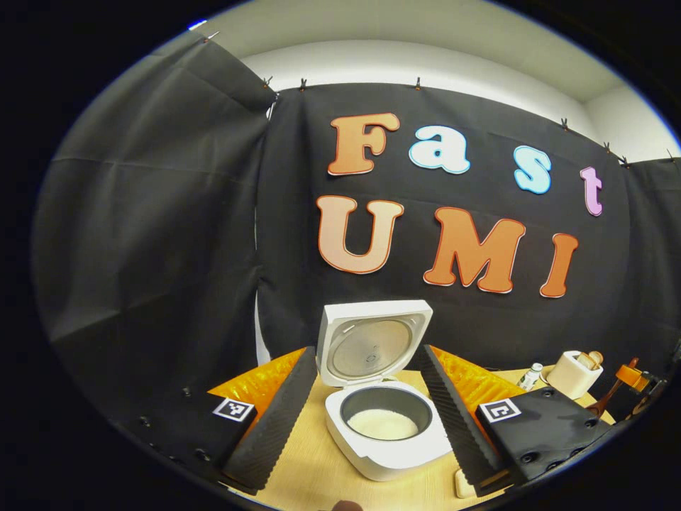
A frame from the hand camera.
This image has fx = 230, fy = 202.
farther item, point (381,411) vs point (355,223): Point (355,223).
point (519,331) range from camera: 67.4 cm.
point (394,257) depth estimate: 81.3 cm.
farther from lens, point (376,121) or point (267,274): Point (267,274).
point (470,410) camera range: 6.4 cm.
